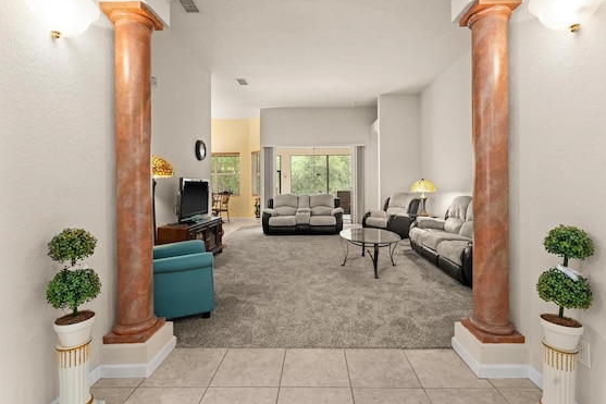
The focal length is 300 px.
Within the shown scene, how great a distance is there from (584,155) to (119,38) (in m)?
2.83

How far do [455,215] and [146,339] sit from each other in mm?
4638

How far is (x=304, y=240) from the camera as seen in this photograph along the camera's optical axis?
643 cm

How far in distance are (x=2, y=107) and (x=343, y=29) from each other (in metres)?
3.86

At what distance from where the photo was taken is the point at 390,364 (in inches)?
80.6

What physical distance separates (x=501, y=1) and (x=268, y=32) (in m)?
3.13

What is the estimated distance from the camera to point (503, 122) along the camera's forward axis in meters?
1.87

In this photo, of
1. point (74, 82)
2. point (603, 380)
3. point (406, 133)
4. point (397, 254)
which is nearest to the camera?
point (603, 380)

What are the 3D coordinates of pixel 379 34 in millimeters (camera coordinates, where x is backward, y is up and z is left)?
(-4208, 2416, -1102)

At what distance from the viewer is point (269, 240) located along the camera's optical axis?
6.50 meters

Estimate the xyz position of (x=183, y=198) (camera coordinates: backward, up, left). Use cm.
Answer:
(-411, 5, 161)

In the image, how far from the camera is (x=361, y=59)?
16.9 ft

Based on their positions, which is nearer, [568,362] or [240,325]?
[568,362]

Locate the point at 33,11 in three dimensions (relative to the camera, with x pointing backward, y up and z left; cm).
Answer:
(-150, 94, 133)

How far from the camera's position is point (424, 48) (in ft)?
15.4

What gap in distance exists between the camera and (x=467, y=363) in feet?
6.62

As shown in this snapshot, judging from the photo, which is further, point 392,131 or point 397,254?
point 392,131

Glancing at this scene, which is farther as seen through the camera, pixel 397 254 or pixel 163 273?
pixel 397 254

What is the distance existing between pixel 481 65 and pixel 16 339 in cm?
298

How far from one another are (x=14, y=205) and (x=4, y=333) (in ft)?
1.90

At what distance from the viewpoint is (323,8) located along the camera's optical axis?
140 inches

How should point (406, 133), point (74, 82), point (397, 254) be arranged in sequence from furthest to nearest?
point (406, 133), point (397, 254), point (74, 82)

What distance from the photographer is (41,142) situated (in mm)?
1588
